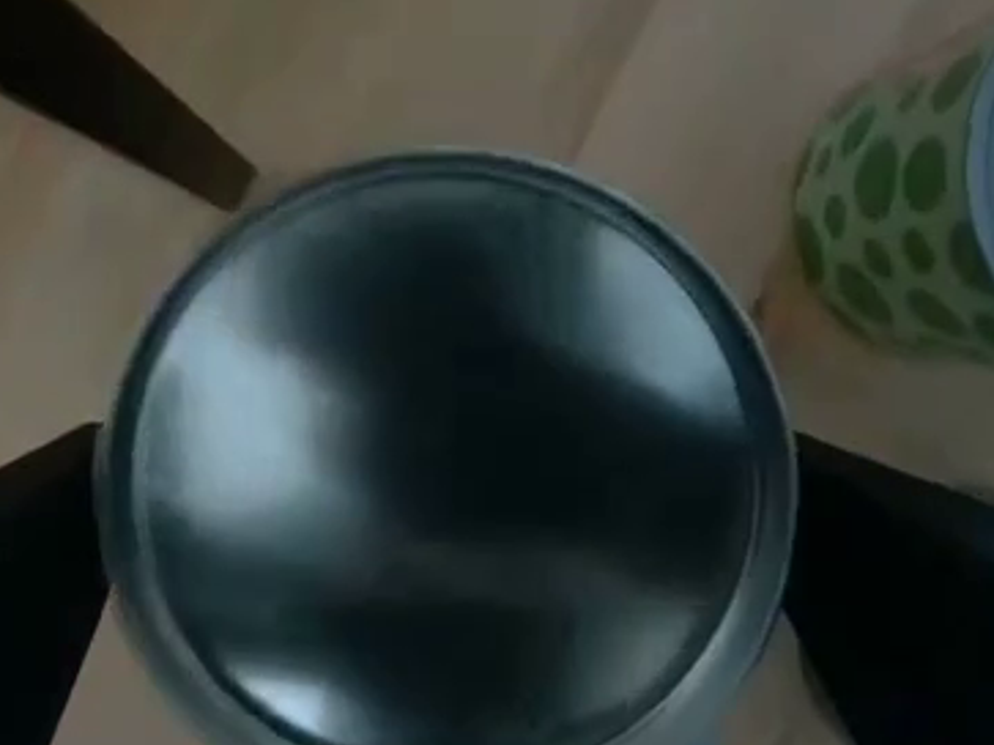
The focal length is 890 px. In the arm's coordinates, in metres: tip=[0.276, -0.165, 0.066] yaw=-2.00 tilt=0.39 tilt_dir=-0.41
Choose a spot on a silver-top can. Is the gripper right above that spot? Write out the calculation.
Silver-top can: at (447, 461)
Going straight down, the gripper lands at: (451, 472)
Offset right in the picture ≈ -0.002 m
Offset up in the picture ≈ 0.004 m
Picture right, in the arm's axes = (cos(yaw), sin(yaw)) = (cos(-2.00), sin(-2.00)) = (-0.416, -0.909)
Picture up, in the arm's axes = (-sin(yaw), cos(yaw)) = (0.909, -0.416)
Move = offset right × picture right + offset up × picture up = -0.002 × (-0.416, -0.909) + 0.004 × (0.909, -0.416) = (0.004, 0.000) m
Target = tip + move = (0.276, -0.165) + (0.004, 0.000) = (0.280, -0.165) m
Length of the move = √(0.004² + 0.000²) = 0.004 m
Lined up (within 0.02 m)? 0.004 < 0.02, so yes
